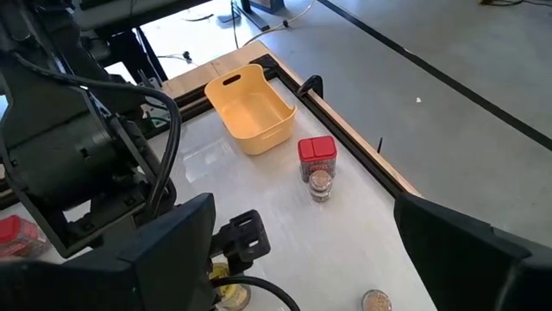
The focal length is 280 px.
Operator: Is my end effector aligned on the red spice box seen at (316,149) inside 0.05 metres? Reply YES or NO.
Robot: NO.
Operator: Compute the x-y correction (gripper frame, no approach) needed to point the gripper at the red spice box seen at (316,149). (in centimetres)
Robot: Right: 5.5 centimetres, down: 10.8 centimetres.
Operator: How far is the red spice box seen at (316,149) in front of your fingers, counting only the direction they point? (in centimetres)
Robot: 37.2 centimetres.
